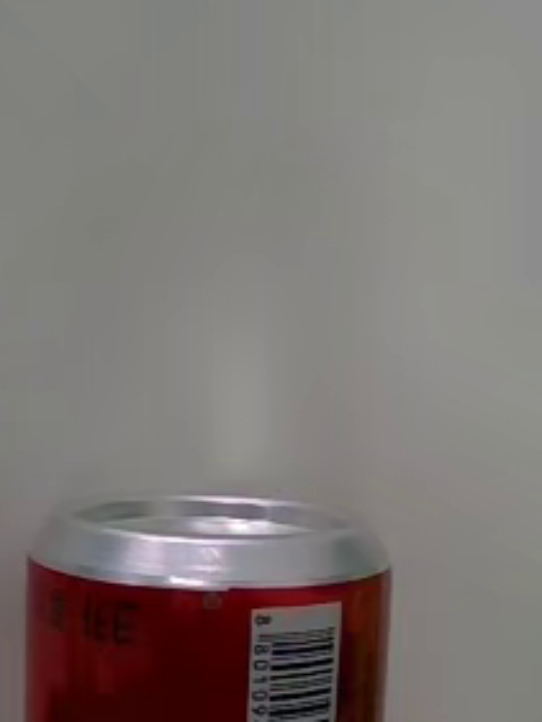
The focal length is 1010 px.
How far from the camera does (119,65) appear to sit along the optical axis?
171mm

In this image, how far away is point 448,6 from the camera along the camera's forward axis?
188 millimetres

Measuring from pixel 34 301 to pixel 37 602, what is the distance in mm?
54

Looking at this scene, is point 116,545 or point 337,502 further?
point 337,502

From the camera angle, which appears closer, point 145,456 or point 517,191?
point 145,456

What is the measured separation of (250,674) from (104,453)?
0.06 m

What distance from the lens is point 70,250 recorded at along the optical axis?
0.17 meters

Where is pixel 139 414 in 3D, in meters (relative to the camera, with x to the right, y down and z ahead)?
(-0.022, 0.009, 0.171)

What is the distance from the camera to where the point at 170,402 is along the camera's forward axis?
0.566ft

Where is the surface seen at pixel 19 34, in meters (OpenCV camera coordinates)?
(-0.041, -0.052, 0.166)

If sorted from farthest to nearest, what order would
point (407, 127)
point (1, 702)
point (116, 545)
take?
1. point (407, 127)
2. point (1, 702)
3. point (116, 545)

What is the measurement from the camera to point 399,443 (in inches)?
7.26

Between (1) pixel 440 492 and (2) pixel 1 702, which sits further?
(1) pixel 440 492

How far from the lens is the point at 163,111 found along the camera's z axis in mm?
173

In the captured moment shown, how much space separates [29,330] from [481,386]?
3.26 inches

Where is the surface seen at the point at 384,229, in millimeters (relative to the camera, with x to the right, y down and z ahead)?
(20, -23, 184)

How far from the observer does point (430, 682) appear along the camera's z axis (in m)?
0.19

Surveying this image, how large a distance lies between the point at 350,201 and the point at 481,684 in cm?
9.4

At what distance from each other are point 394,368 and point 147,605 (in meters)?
0.08

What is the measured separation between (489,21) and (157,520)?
0.356 feet

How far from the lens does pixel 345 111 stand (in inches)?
7.18

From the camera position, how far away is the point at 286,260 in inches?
7.04

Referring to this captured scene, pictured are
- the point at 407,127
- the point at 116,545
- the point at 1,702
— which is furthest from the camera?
the point at 407,127
